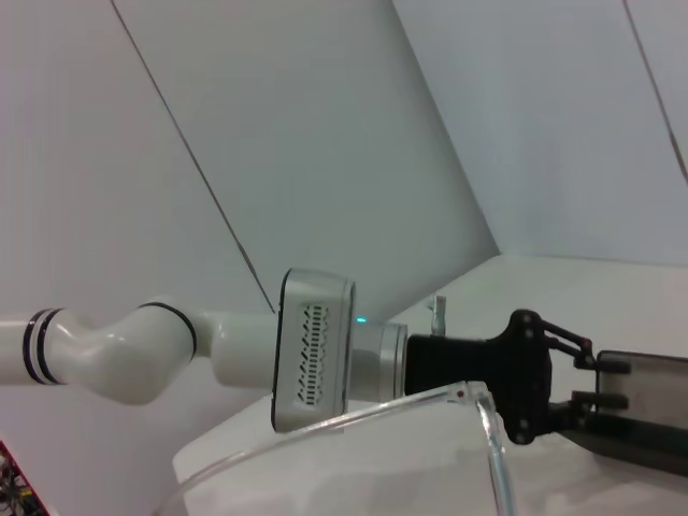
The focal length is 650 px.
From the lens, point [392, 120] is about 105 centimeters away.
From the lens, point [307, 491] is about 64 centimeters away.
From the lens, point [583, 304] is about 78 centimeters away.
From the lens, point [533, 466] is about 54 centimeters away.
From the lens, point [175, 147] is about 94 centimeters away.
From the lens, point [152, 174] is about 93 centimeters away.
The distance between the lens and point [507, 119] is 90 centimeters.
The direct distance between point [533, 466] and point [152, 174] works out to 65 centimeters.
